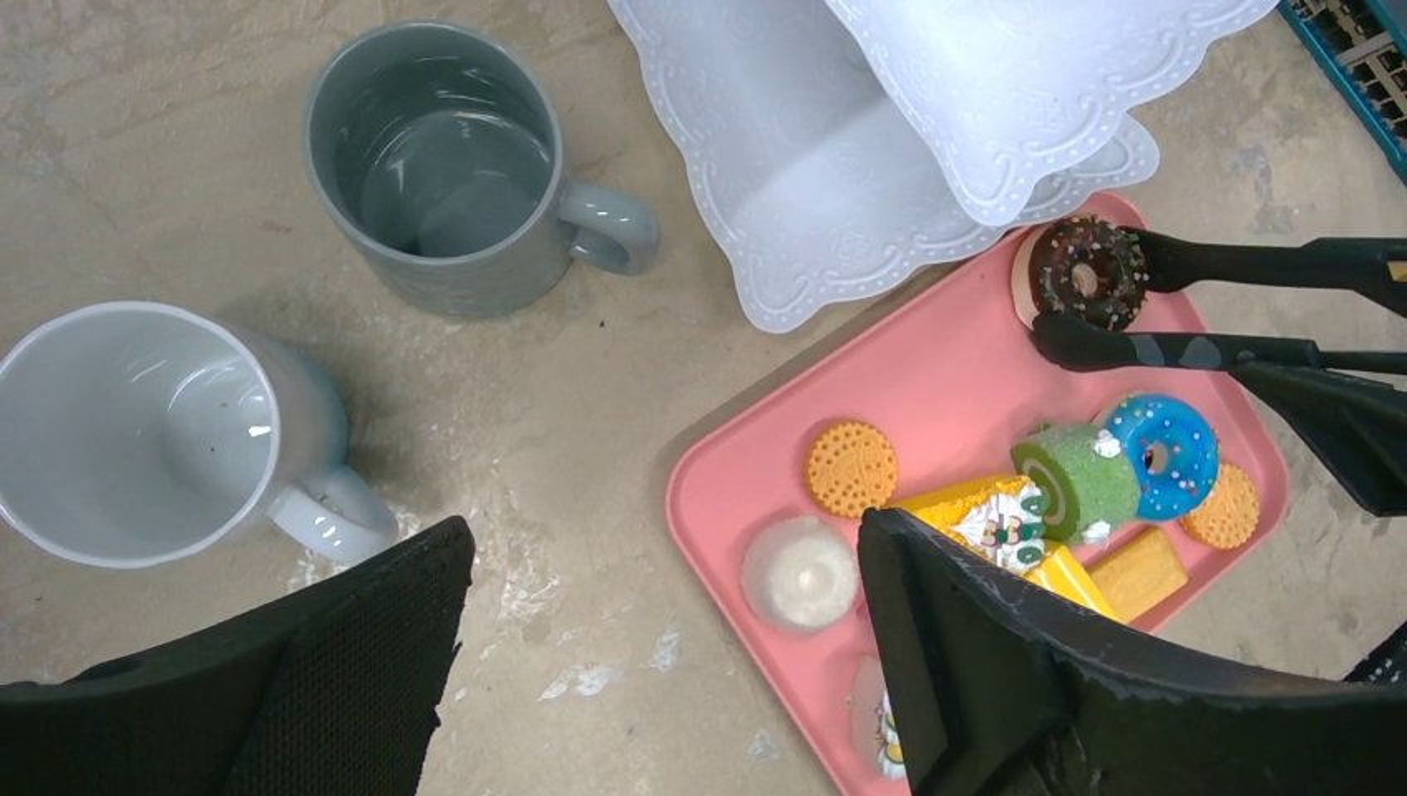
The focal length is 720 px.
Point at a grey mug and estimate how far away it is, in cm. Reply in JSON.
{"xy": [457, 206], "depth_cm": 33.1}
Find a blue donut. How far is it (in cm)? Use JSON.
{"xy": [1160, 430], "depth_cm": 36.3}
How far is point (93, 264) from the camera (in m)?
0.305
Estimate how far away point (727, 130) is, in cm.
35.2
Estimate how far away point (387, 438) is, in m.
0.324
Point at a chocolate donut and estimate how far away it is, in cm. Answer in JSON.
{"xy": [1082, 264], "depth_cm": 36.0}
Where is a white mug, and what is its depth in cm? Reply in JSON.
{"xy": [173, 422], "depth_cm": 30.2}
